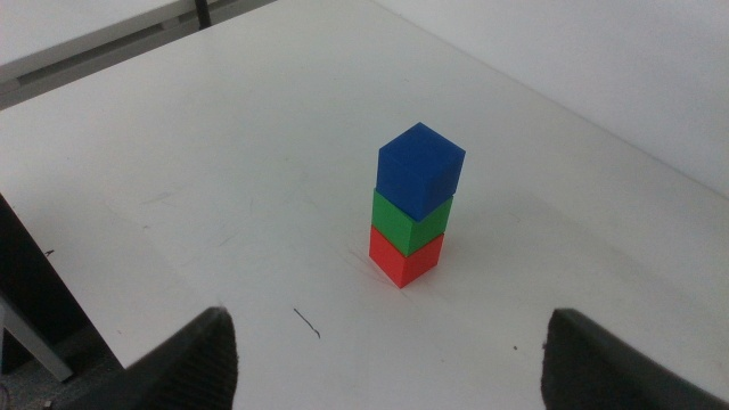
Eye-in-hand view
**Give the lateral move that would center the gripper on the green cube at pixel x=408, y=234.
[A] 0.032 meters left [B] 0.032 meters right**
B

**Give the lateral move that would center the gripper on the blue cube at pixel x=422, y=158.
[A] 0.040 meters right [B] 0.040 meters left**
A

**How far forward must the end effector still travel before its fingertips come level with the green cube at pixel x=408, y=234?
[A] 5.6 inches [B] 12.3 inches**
B

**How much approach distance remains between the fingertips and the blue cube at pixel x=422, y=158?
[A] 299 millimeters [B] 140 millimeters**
A

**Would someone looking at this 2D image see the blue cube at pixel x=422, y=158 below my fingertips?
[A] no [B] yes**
A

